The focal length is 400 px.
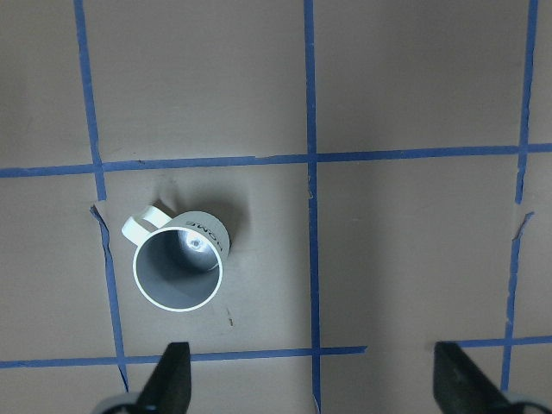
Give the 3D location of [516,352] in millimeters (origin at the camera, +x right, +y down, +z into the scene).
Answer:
(298, 180, 500)

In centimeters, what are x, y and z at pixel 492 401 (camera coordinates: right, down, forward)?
(5.9, 5.3, 10.9)

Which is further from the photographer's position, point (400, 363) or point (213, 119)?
point (400, 363)

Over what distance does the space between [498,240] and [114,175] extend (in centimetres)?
45.2

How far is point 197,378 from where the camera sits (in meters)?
0.50

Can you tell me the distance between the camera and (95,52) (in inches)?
16.73

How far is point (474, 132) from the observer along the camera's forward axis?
1.471 feet

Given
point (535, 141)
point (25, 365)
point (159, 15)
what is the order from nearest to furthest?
point (159, 15), point (535, 141), point (25, 365)

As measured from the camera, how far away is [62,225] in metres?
0.46

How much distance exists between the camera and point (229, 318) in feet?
1.59

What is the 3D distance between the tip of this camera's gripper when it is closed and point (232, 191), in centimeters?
31.2

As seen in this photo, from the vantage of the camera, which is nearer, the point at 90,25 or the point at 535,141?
the point at 90,25

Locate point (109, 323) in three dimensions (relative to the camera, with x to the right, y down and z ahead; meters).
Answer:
(-0.203, 0.139, 0.482)

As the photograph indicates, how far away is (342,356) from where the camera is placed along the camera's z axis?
49.6 centimetres

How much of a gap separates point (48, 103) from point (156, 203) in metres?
0.16

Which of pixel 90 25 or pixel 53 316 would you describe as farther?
pixel 53 316

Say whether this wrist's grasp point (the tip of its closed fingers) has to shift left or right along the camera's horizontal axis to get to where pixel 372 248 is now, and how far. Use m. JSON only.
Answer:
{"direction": "right", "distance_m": 0.098}

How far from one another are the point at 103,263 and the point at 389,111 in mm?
371

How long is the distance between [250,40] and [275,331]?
33.6cm

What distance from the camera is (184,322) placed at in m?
0.48

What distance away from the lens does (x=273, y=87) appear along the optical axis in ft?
1.43

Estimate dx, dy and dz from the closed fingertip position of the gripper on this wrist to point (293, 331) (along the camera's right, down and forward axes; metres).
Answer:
(0.006, 0.093, 0.328)

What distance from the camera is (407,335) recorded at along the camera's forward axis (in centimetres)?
49.2

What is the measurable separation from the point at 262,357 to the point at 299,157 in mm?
250

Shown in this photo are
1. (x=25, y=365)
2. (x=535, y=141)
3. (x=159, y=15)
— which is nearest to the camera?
(x=159, y=15)

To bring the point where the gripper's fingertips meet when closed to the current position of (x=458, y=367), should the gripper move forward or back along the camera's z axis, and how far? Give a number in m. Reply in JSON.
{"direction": "back", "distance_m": 0.035}

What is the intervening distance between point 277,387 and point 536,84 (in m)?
0.47
